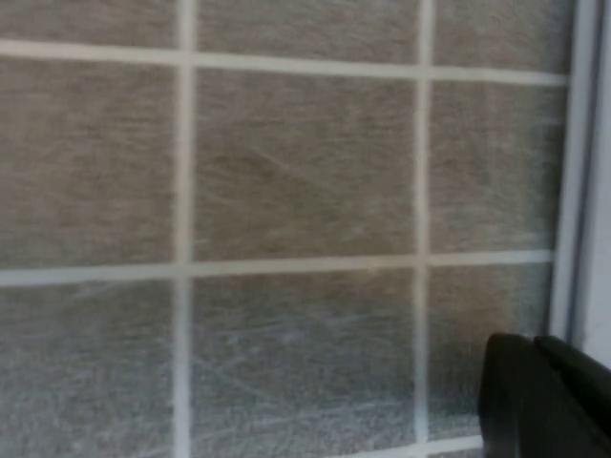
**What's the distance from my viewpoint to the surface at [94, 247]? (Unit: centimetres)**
Around 12.2 cm.

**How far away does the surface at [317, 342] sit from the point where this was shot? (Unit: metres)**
Around 0.134 m.

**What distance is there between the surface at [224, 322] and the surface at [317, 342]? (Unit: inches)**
Around 0.9 in.

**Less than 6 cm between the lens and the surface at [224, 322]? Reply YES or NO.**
NO.

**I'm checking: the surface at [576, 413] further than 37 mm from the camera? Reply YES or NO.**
YES.

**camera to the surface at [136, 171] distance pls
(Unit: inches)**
Around 4.9 in.

